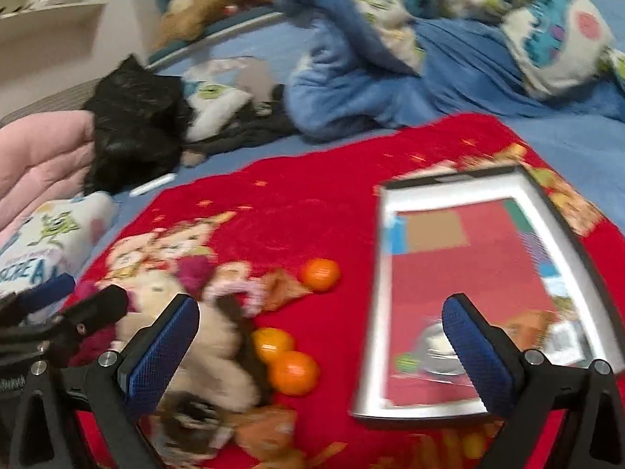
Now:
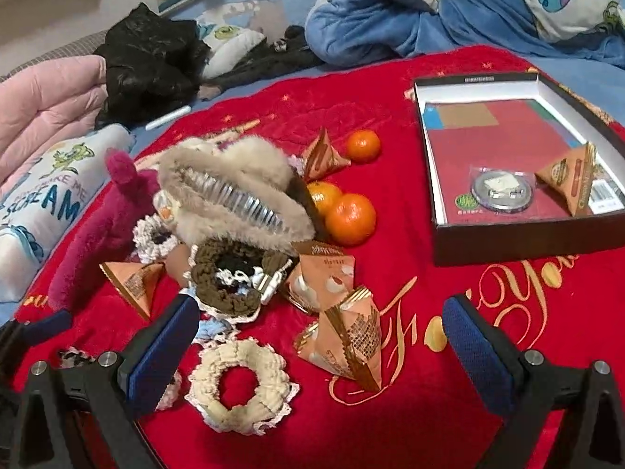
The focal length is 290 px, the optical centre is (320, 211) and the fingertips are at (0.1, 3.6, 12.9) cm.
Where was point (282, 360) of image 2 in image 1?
out of view
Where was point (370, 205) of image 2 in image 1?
[312, 363]
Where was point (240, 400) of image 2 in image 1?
out of view
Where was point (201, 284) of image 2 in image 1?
[166, 423]
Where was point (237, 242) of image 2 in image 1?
[193, 391]
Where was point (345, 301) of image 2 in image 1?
[279, 460]
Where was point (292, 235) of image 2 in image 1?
[235, 400]
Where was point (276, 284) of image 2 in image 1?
[223, 437]
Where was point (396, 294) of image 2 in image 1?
[325, 455]
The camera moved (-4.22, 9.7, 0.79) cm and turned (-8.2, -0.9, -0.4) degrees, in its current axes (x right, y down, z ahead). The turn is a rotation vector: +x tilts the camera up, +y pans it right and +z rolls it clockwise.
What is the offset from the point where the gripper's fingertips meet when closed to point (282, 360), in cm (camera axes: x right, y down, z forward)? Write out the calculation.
In image 1: out of view, so can't triangulate
Depth by eye: about 14.7 cm
Right of the camera: about -2.1 cm
Down from the camera: about 8.4 cm
From the fingertips = (right, down, depth) - fingertips = (-2.1, 8.4, 14.7) - (0.1, 3.6, 12.9) = (-2.2, 4.8, 1.8) cm
Is that point where the fingertips would close? no
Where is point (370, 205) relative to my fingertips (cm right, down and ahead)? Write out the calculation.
In image 1: (312, 363)
Lens distortion: too large to triangulate
Depth by eye: about 21.6 cm
Right of the camera = (x - centre x) * depth / focal length = (370 - 320) * 21.6 / 290 = 3.7 cm
Down from the camera = (y - centre y) * depth / focal length = (205 - 211) * 21.6 / 290 = -0.4 cm
From the fingertips = (right, down, depth) - fingertips = (3.7, -0.4, 21.6) - (0.1, 3.6, 12.9) = (3.6, -4.0, 8.7) cm
Is that point where the fingertips would close? no
